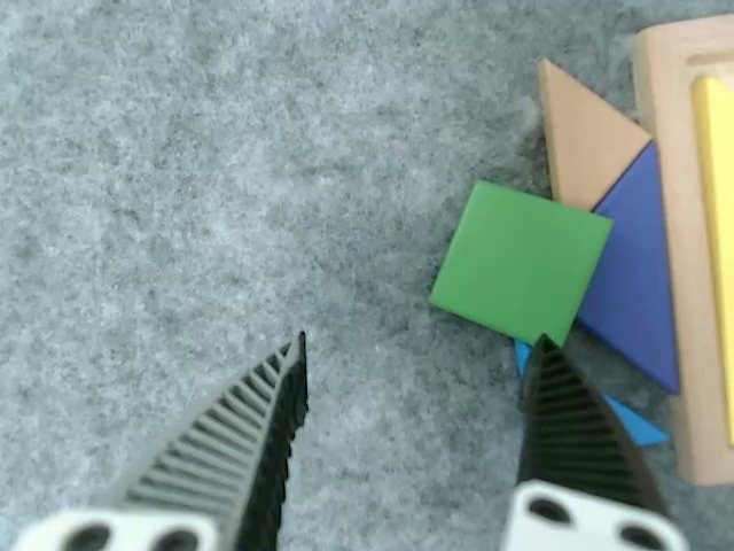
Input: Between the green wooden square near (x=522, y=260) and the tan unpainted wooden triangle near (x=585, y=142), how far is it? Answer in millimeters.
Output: 36
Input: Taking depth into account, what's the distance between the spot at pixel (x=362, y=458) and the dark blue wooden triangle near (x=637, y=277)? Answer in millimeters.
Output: 88
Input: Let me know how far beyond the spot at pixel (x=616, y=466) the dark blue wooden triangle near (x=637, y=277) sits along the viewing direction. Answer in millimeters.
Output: 45
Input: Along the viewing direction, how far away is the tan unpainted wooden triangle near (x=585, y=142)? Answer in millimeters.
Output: 135
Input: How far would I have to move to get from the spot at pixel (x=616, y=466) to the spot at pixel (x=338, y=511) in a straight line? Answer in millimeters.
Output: 86
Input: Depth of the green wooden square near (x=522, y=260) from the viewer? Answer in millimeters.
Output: 129
